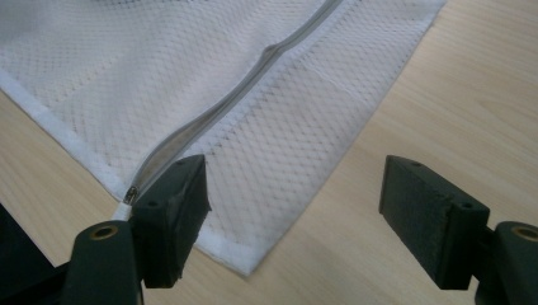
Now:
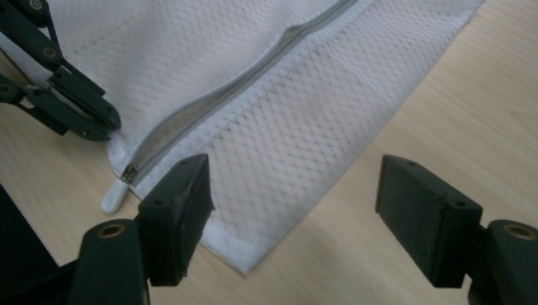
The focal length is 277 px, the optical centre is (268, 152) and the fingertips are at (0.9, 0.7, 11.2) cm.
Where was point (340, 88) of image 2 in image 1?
[319, 96]
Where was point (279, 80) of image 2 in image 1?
[262, 96]
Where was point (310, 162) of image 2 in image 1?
[297, 166]
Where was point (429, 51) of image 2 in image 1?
[398, 54]
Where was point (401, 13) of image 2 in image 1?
[369, 22]
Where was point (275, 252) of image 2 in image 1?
[274, 253]
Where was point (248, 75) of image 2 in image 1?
[233, 95]
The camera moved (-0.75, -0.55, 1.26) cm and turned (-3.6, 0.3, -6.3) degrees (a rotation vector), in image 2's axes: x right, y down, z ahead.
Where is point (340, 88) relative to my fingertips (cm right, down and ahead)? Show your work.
Same point in image 1: (319, 96)
Lens distortion: small
Corrected for the turn = (319, 96) rotated by (3.6, -0.3, 6.3) degrees = (325, 84)
Shift in x = 325 − 340 = -15 px
Pixels from centre = 325 − 268 = 57 px
Depth = (focal length × move right − pixels from centre × move ahead) ÷ shift = (277 × (-0.75) − 57 × 1.26) ÷ (-15) = (-207.75 − 71.82) ÷ (-15) = -279.57 ÷ (-15) = 18.6 cm
Right of the camera = (x − centre x) × depth ÷ focal length = (340 − 268) × 18.6 ÷ 277 = 4.8 cm
Down from the camera = (y − centre y) × depth ÷ focal length = (88 − 152) × 18.6 ÷ 277 = -4.3 cm
From the fingertips = (right, down, depth) − fingertips = (4.8, -4.3, 18.6) − (0.9, 0.7, 11.2) = (3.9, -5.0, 7.4) cm
Is that point where the fingertips would close? no
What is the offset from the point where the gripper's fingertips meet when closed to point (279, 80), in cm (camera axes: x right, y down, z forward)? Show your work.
Same point in image 1: (262, 96)
Lens distortion: small, but the parallax is too slight for a reliable depth
Estimated depth ≈ 18.5 cm
Right of the camera = (x − centre x) × depth ÷ focal length = (279 − 268) × 18.5 ÷ 277 = 0.7 cm
Down from the camera = (y − centre y) × depth ÷ focal length = (80 − 152) × 18.5 ÷ 277 = -4.8 cm
From the fingertips = (right, down, depth) − fingertips = (0.7, -4.8, 18.5) − (0.9, 0.7, 11.2) = (-0.2, -5.5, 7.3) cm
Is that point where the fingertips would close? no
